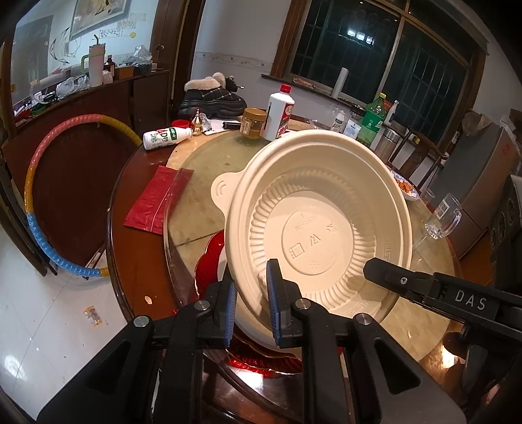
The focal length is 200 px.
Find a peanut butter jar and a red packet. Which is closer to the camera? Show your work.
Peanut butter jar: pixel (253, 122), depth ≈ 53.8 cm
Red packet: pixel (156, 198), depth ≈ 34.2 cm
Comparison: 34.2 < 53.8
Closer to the camera: red packet
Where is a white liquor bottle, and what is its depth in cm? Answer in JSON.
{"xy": [277, 112], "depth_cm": 53.4}
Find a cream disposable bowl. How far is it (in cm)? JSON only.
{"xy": [319, 234], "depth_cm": 15.8}
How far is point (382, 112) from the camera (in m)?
0.675
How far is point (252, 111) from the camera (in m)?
0.536
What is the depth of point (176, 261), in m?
0.283
